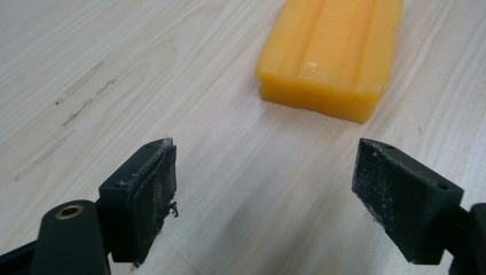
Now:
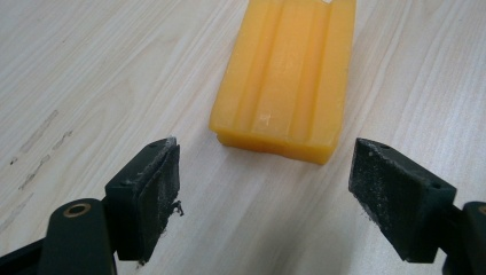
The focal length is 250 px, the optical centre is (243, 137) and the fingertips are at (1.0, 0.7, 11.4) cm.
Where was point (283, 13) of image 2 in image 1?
out of view
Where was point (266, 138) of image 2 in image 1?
[312, 83]
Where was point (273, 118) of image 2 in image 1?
[320, 66]
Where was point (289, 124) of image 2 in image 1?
[336, 72]
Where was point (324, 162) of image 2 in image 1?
[366, 119]
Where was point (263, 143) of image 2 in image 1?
[305, 93]
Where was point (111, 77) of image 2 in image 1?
[157, 36]
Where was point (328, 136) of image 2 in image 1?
[376, 84]
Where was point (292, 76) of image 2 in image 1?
[340, 32]
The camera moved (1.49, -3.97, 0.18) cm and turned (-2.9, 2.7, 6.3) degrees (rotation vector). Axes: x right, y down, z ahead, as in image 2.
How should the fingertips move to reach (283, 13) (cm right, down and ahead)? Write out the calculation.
Match in image 1: out of view, so can't triangulate
Depth by eye ~ 16.0 cm
Right of the camera = (x - centre x) * depth / focal length = (283 - 243) * 16.0 / 250 = 2.6 cm
Down from the camera = (y - centre y) * depth / focal length = (13 - 137) * 16.0 / 250 = -7.9 cm
From the fingertips = (right, down, depth) - fingertips = (2.6, -7.9, 16.0) - (1.0, 0.7, 11.4) = (1.6, -8.6, 4.6) cm
Would closing now pinch that exact spot? no
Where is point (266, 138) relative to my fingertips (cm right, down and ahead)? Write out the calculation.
Match in image 1: (312, 83)
Lens distortion: small
Corrected for the turn = (312, 83) rotated by (2.9, -2.7, -6.3) degrees = (293, 64)
Disparity in y = 64 - 138 = -74 px
Pixels from centre = 64 - 137 = -73 px
Depth = (focal length * move down - pixels from centre * move ahead) / disparity = (250 * (-3.97) - (-73) * 0.18) / (-74) = (-992.5 - (-13.14)) / (-74) = -979.36 / (-74) = 13.2 cm
Right of the camera = (x - centre x) * depth / focal length = (266 - 243) * 13.2 / 250 = 1.2 cm
Down from the camera = (y - centre y) * depth / focal length = (138 - 137) * 13.2 / 250 = 0.1 cm
From the fingertips = (right, down, depth) - fingertips = (1.2, 0.1, 13.2) - (1.0, 0.7, 11.4) = (0.2, -0.6, 1.8) cm
Would closing now pinch that exact spot? no
